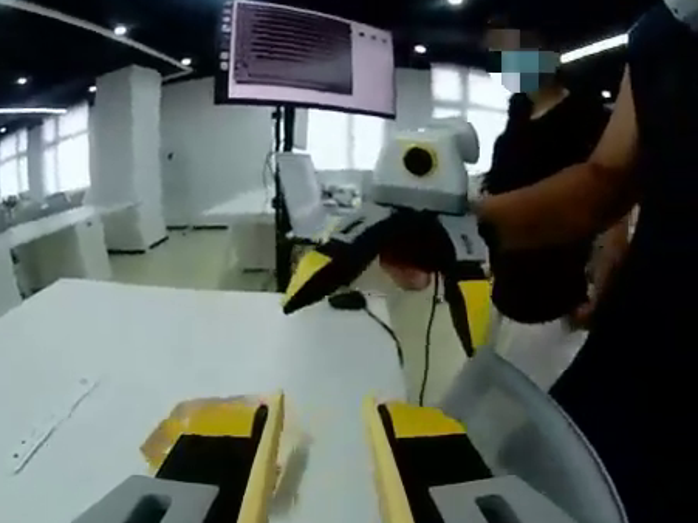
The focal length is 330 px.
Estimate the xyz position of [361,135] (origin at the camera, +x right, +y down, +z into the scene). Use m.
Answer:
(0.202, -1.807, 4.462)

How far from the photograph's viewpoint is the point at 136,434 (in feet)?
1.22

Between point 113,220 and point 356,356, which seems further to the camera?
point 113,220

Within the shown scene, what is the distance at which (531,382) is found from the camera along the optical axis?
32.0 cm

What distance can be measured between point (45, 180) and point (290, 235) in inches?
231.86

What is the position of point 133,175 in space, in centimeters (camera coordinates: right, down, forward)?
(-271.1, -112.0, 341.2)

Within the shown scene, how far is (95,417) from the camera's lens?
0.38 m

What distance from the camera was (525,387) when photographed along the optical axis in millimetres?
323

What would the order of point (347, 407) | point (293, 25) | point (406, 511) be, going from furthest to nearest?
point (293, 25)
point (347, 407)
point (406, 511)

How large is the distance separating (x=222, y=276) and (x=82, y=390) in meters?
2.73

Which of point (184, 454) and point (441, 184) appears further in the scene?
point (441, 184)

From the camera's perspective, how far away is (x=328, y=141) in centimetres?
446.5

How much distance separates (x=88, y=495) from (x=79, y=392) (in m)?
0.25

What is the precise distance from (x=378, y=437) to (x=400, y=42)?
4.81 metres

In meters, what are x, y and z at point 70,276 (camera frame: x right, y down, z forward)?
(-2.587, 0.129, 2.236)

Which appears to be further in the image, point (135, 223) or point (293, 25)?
point (135, 223)

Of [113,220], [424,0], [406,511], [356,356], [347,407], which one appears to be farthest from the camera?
[113,220]

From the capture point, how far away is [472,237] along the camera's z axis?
243 millimetres

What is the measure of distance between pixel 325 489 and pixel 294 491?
39 millimetres

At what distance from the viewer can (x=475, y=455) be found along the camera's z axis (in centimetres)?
7.1

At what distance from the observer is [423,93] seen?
4.29 m

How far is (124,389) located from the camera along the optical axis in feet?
1.50

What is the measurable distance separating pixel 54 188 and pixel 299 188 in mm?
5545
